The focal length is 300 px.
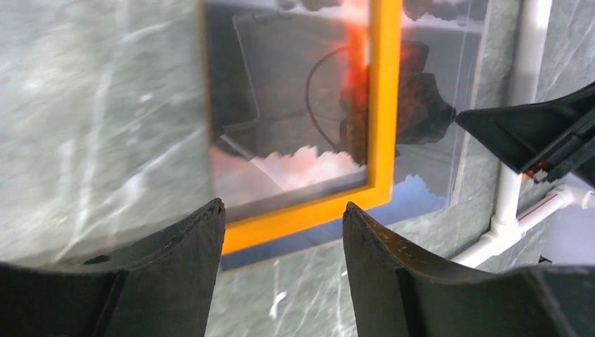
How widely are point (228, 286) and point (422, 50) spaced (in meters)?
0.289

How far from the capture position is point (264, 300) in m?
0.293

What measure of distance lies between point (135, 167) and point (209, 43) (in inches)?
3.82

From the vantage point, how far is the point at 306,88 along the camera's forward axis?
0.806ft

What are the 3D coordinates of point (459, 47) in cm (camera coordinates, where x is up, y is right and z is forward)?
(13.1, 17.4, 32.1)

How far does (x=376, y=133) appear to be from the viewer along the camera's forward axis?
0.276 meters

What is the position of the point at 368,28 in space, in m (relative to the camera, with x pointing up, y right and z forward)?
(0.121, 0.061, 0.257)

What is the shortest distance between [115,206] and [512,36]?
455 mm

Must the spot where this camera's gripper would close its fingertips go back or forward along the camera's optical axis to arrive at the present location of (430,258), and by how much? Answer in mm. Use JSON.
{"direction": "back", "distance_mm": 67}

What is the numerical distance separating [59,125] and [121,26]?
0.070 meters

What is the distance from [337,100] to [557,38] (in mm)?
372

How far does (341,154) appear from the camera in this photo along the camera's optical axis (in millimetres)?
284

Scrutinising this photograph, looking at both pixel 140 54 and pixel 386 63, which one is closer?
pixel 140 54

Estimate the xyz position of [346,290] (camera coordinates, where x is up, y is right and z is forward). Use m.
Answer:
(-0.138, 0.057, 0.348)

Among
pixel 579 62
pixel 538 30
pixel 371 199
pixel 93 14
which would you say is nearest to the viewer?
pixel 93 14

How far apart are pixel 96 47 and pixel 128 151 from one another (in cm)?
6.4

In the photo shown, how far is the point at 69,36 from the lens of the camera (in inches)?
6.64

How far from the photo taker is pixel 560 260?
0.633 meters

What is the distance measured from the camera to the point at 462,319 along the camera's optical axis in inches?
1.90

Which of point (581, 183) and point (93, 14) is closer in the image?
point (93, 14)

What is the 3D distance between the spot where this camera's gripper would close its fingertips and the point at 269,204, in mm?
115

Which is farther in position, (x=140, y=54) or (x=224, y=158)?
(x=224, y=158)

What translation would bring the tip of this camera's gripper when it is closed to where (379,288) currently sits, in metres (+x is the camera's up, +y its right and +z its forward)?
(-0.015, 0.029, -0.067)

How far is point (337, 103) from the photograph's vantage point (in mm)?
265

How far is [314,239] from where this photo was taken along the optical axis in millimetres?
301

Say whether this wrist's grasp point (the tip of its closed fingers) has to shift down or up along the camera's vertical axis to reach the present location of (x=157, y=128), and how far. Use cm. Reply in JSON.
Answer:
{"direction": "up", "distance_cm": 4.6}

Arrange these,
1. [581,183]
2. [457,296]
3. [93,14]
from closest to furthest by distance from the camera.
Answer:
1. [457,296]
2. [93,14]
3. [581,183]
